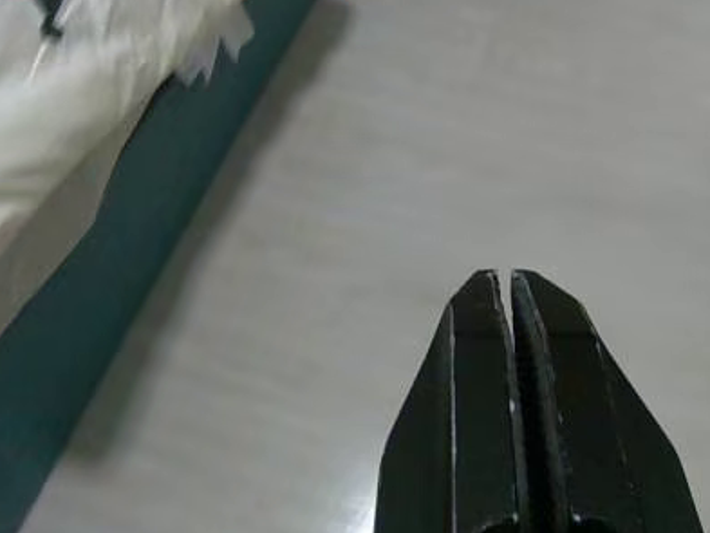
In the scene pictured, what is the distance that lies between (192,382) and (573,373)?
83.9cm

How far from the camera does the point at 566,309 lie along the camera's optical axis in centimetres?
9.3

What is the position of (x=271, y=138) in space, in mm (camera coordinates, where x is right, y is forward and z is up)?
(-117, 1043, 181)

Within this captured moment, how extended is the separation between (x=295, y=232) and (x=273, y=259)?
4.6 centimetres

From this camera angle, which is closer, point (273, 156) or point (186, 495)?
point (186, 495)

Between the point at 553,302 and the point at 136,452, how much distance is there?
834 millimetres

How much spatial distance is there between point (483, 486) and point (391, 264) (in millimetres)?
855

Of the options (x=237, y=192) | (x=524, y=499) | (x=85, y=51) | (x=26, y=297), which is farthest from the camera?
(x=237, y=192)

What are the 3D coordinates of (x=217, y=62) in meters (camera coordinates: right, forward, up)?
(-0.166, 0.896, 0.247)

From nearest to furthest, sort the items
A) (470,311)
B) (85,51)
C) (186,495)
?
(470,311), (85,51), (186,495)

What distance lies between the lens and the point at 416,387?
85 millimetres

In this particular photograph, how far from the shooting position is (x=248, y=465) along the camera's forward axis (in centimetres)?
84.2

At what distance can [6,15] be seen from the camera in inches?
21.18

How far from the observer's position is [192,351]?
0.902 meters

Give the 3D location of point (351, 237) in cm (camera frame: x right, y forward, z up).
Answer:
(-0.5, 94.9, 3.7)

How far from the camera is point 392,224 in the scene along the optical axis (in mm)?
952

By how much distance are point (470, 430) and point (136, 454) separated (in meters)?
0.844

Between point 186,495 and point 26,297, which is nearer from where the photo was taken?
point 26,297

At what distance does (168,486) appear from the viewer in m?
0.843

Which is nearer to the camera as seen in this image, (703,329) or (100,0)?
(100,0)

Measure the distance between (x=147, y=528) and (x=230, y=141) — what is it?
1.592ft

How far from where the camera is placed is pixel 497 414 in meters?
0.077

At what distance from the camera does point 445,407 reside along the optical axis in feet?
0.259
